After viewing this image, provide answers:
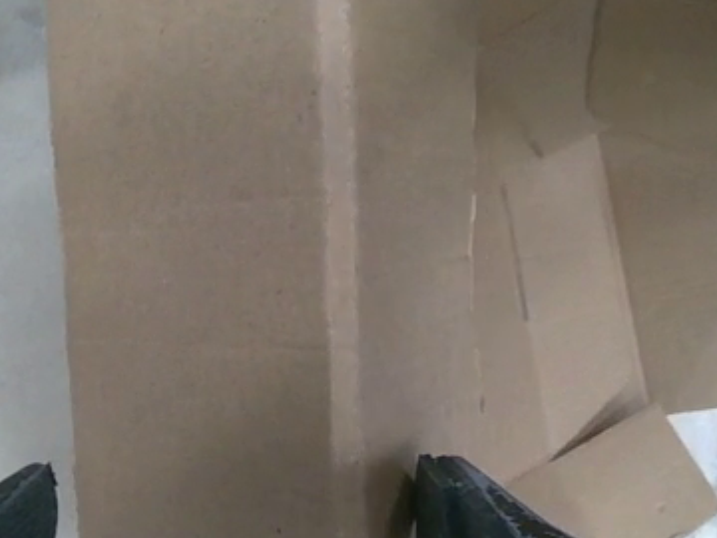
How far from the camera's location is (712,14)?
0.34 m

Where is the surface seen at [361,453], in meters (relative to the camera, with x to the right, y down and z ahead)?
(0.000, 0.027, 0.124)

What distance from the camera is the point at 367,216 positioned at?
0.411ft

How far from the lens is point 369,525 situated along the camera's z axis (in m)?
0.12

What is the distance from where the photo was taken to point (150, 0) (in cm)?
12.7

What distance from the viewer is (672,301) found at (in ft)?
1.35

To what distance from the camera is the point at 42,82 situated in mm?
290

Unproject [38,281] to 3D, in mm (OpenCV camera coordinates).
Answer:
(-107, 4, 279)

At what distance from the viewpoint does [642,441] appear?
0.39 metres

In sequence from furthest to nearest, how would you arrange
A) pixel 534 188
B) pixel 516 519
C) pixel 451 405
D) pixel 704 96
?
pixel 534 188 > pixel 704 96 > pixel 451 405 > pixel 516 519

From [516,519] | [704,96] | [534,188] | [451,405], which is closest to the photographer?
[516,519]

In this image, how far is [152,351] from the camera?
5.17 inches

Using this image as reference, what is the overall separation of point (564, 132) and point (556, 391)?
0.11 meters

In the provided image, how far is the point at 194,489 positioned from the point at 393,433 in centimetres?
3.2

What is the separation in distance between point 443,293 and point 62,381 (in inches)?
6.78

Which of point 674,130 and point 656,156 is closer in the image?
point 674,130

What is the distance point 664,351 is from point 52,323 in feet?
0.93

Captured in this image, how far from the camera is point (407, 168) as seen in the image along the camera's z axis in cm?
13.8

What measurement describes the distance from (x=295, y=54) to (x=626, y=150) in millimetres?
317

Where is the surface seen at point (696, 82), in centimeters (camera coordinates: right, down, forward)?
(13.2, -7.3, 35.5)

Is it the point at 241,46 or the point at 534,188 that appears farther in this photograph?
the point at 534,188

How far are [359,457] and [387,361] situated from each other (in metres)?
0.02

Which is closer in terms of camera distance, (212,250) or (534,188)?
(212,250)
